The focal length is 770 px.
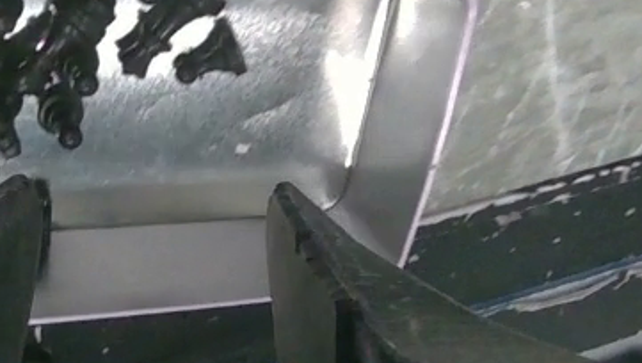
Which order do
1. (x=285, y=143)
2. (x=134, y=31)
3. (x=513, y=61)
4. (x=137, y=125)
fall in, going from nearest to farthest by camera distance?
(x=134, y=31)
(x=137, y=125)
(x=285, y=143)
(x=513, y=61)

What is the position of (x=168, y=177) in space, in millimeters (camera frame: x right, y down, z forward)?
(-57, -2, 283)

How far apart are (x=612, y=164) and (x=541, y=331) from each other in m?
0.09

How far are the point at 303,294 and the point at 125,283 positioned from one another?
175 mm

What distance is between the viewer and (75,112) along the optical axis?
0.809 feet

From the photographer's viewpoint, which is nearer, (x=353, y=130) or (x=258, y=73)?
(x=258, y=73)

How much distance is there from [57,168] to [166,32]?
6.4 centimetres

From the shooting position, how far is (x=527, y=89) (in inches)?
13.29

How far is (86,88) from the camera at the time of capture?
237mm

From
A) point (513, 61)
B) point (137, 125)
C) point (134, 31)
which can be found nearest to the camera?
point (134, 31)

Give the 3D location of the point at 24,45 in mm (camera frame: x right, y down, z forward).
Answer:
(-92, -42, 224)

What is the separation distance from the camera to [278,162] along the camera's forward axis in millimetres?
300

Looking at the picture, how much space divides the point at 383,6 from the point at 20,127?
136mm

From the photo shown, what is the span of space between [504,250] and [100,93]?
0.700ft

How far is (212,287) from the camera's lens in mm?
273

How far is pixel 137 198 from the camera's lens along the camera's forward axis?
28.2cm

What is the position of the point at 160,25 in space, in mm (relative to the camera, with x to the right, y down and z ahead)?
(-52, -50, 240)

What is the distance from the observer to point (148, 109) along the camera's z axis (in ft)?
0.86

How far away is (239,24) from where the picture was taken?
261 millimetres

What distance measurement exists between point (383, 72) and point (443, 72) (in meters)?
0.04

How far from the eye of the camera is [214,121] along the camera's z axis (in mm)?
278

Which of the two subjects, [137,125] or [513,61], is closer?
[137,125]

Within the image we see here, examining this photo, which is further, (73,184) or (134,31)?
(73,184)
